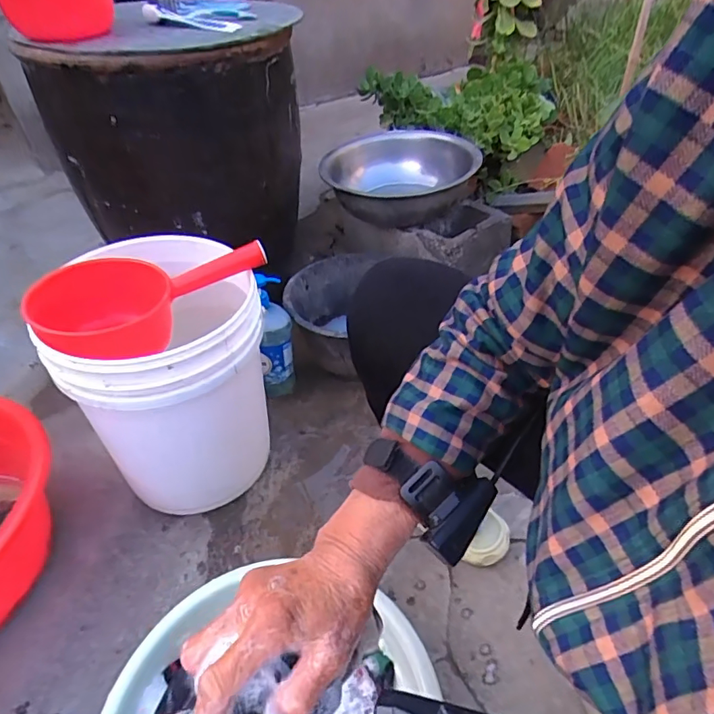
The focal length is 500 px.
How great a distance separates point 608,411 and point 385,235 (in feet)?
3.134

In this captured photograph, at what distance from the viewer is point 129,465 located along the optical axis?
28.33 inches

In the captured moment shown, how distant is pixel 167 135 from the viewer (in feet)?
2.770

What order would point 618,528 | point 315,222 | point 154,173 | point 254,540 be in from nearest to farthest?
1. point 618,528
2. point 254,540
3. point 154,173
4. point 315,222

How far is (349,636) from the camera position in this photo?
0.313 metres

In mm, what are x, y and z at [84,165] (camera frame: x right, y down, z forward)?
(-480, -337, 874)

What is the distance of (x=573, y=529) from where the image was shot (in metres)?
0.255

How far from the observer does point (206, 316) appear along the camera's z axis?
0.883m

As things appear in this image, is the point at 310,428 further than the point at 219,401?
Yes

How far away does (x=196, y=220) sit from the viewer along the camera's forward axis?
964mm

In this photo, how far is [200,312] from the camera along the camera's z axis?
87.0 cm

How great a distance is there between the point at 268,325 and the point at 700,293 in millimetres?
796

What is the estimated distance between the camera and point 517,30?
126.9cm

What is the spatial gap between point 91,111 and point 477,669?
1005mm

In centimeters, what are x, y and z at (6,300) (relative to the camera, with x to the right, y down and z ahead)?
(-90.1, -14.5, 127.5)

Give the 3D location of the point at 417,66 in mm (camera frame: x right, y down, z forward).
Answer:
(292, -1402, 2395)

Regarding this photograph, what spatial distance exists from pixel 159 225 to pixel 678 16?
157.8cm

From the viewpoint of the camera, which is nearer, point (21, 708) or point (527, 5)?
point (21, 708)

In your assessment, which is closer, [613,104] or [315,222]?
[613,104]

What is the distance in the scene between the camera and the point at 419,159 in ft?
3.875

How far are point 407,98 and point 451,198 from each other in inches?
18.96

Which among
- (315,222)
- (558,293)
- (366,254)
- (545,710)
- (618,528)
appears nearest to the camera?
(618,528)

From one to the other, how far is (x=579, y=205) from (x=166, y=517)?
2.596ft
